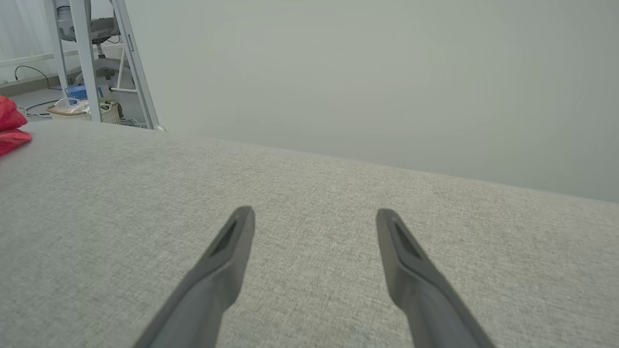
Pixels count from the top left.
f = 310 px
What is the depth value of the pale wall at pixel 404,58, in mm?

~439 mm.

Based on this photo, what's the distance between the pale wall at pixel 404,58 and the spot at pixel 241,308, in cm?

~41 cm.

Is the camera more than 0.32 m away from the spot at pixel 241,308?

No.

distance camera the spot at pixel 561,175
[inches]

~16 in.

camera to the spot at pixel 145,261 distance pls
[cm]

~17 cm.

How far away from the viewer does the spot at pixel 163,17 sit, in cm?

~62 cm.

